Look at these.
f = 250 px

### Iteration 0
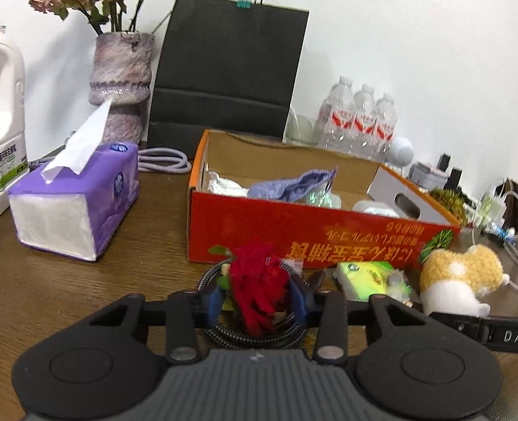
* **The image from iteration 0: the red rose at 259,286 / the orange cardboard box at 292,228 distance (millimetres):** 83

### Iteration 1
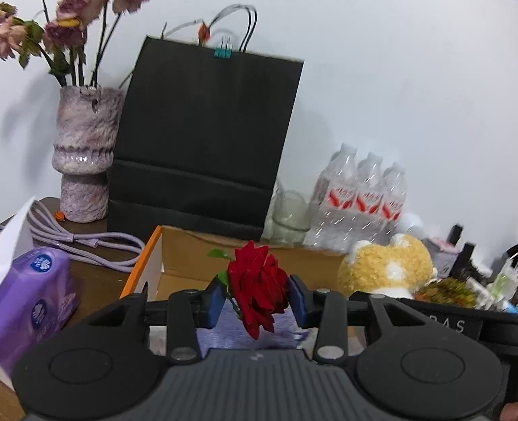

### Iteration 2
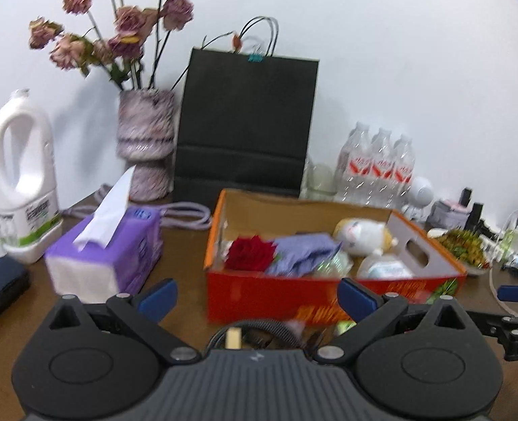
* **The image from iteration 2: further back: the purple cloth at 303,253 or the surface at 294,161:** surface at 294,161
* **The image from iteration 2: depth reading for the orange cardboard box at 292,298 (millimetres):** 221
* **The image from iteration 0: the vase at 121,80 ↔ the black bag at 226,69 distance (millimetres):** 195
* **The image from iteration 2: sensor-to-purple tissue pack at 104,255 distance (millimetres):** 199
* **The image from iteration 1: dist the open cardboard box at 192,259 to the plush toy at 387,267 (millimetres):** 236
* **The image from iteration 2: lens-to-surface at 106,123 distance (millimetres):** 552
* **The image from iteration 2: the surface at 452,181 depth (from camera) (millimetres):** 605
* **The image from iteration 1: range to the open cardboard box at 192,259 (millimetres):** 318
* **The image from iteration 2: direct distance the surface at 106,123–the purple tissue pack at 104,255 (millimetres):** 518
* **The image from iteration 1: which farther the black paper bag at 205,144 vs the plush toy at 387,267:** black paper bag
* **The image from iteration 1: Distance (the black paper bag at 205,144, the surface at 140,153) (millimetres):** 101
